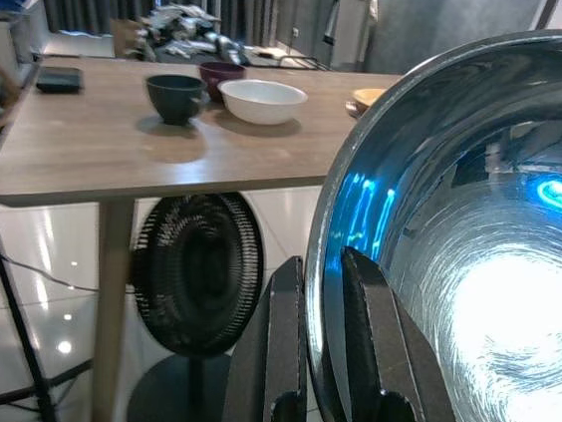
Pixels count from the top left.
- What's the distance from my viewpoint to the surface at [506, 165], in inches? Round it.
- About 5 in.
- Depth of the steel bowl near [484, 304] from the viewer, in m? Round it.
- The depth is 0.12 m.
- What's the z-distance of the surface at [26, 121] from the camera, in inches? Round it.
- About 22 in from the camera.
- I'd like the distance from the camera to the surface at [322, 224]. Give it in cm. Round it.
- Its depth is about 9 cm.
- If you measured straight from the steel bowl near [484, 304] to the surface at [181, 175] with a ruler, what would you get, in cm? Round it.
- roughly 41 cm
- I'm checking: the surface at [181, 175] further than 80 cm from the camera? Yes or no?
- no
